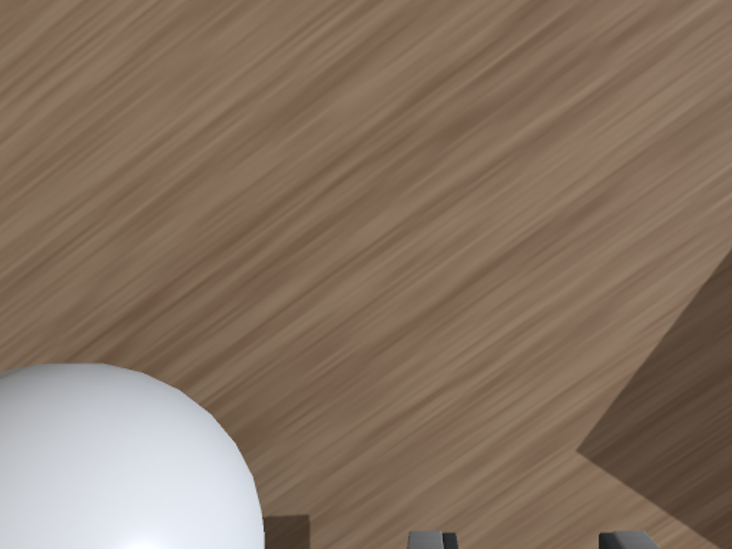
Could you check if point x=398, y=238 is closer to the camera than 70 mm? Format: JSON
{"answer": false}
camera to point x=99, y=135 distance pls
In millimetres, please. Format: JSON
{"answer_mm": 109}
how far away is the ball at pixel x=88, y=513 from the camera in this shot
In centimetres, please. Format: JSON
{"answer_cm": 6.8}
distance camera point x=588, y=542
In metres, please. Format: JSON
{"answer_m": 0.117}
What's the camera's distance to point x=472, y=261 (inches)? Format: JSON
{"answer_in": 4.4}
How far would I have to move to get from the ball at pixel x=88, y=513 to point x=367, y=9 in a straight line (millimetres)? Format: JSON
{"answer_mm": 86}
